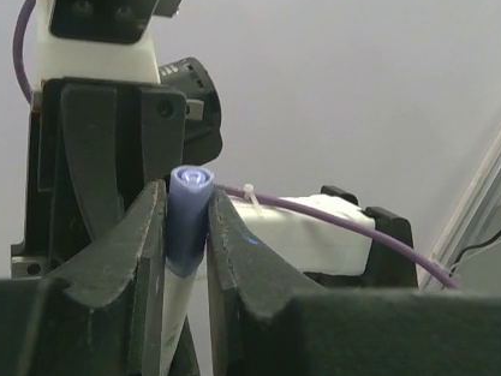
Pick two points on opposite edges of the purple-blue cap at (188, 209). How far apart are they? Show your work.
True size ≈ 3.1 cm
Edges: (179, 274), (194, 167)
Apparent size = √((194 − 179)² + (274 − 167)²) = 108 px
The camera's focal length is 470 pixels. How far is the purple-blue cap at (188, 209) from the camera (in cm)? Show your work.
Distance = focal length × true size / apparent size = 470 × 3.1 / 108 = 13.5 cm
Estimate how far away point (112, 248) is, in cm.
9.5
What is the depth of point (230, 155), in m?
0.705
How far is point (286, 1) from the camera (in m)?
0.714
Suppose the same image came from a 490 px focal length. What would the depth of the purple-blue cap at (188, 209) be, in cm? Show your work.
Distance = focal length × true size / apparent size = 490 × 3.1 / 108 = 14.1 cm
